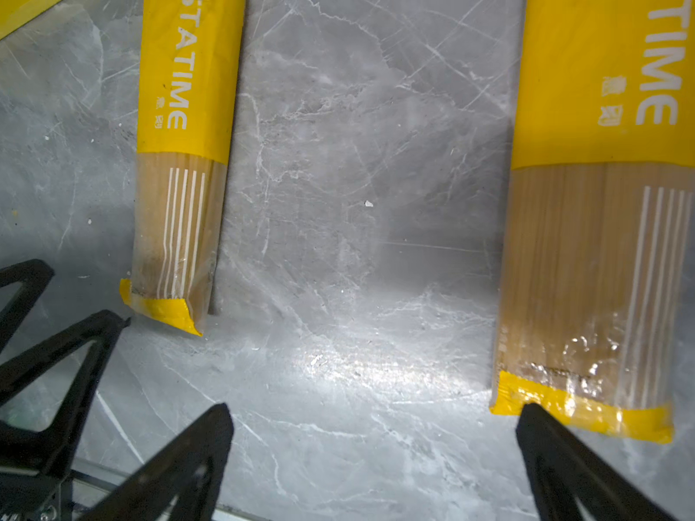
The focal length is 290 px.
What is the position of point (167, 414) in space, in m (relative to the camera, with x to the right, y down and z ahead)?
(-0.159, 0.129, 0.281)

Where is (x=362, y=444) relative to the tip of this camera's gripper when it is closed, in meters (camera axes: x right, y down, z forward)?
(0.004, 0.075, 0.116)

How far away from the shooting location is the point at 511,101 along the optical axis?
0.165 metres

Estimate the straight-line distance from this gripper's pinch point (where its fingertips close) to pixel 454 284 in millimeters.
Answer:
112

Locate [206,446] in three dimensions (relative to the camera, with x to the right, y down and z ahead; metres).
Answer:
(-0.040, 0.049, 0.088)

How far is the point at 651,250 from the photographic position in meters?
0.121

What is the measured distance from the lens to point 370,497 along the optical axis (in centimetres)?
21.0

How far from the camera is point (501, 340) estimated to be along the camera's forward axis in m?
0.158

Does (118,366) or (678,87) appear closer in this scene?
(678,87)

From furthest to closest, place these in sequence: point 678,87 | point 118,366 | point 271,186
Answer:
1. point 118,366
2. point 271,186
3. point 678,87

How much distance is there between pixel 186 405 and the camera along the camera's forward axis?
0.273m

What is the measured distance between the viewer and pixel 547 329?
0.464 feet

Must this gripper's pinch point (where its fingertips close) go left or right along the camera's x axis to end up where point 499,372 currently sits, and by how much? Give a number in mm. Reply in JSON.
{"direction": "right", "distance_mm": 77}

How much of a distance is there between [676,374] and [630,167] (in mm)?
110

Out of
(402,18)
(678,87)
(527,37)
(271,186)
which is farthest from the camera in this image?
(271,186)

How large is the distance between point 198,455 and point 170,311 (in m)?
0.168

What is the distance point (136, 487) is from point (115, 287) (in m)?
0.293

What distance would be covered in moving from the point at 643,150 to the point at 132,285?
33.1cm

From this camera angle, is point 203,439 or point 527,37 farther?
point 527,37

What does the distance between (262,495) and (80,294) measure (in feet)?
0.845

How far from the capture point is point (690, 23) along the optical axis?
0.112 metres

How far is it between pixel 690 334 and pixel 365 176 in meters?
0.201

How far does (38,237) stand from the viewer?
1.122 ft

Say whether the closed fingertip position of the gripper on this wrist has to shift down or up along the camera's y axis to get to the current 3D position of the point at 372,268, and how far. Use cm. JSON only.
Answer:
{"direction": "up", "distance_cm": 4.2}

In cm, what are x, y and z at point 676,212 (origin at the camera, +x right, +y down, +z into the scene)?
(15.1, -2.0, 11.9)

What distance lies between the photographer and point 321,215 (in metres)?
0.217

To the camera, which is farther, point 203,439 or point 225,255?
point 225,255
